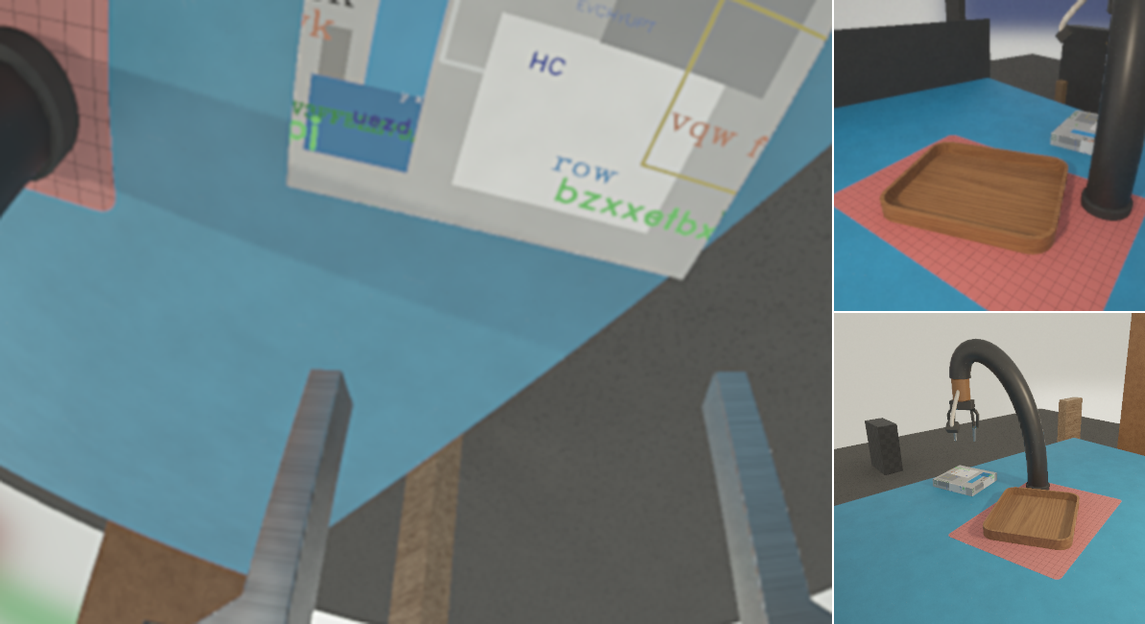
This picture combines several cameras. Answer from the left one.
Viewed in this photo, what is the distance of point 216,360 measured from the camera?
444mm

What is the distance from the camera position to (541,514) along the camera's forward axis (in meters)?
2.628

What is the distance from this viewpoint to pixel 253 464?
1.837 ft

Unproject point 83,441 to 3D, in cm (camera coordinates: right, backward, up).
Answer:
(-35.1, -59.8, -13.6)

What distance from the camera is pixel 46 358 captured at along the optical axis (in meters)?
0.490

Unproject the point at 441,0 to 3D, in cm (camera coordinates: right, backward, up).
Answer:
(0.6, -20.4, 10.8)

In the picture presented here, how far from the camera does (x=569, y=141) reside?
0.238m

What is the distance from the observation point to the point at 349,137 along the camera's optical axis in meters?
0.253

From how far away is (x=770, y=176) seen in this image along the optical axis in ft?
0.879

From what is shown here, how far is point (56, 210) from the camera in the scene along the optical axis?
357 millimetres

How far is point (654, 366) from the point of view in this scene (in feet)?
5.890

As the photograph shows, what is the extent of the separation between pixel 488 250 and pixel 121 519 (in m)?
0.686

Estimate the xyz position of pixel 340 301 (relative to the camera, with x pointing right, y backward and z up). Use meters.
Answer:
(-0.045, -0.377, 0.006)
